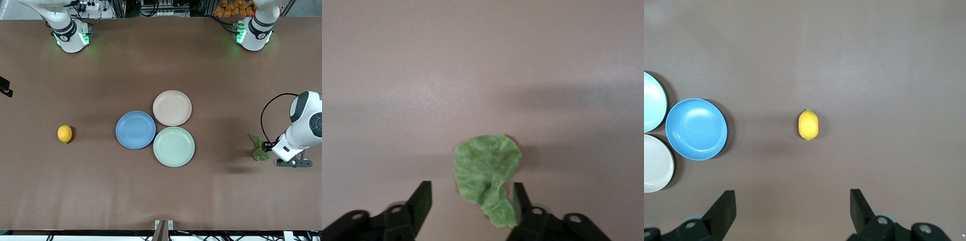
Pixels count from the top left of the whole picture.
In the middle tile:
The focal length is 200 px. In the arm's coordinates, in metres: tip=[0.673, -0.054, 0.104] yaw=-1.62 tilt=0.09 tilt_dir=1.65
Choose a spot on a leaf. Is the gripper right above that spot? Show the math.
Leaf: pixel (486, 172)
Where the gripper would land: (483, 161)
Gap right in the picture ≈ 0.004 m
Gap up in the picture ≈ -0.016 m
Picture right, in the arm's axes = (cos(yaw), sin(yaw)) = (cos(-1.62), sin(-1.62)) = (-0.049, -0.999)
Picture up, in the arm's axes = (-sin(yaw), cos(yaw)) = (0.999, -0.049)
Move = gap right * picture right + gap up * picture up = 0.004 * (-0.049, -0.999) + (-0.016) * (0.999, -0.049) = (-0.016, -0.003) m
Target = tip + move = (0.673, -0.054) + (-0.016, -0.003) = (0.657, -0.057) m
Distance to move = sqrt((-0.016)^2 + (-0.003)^2) = 0.016 m
Lined up (within 0.02 m)? 0.016 < 0.02, so yes
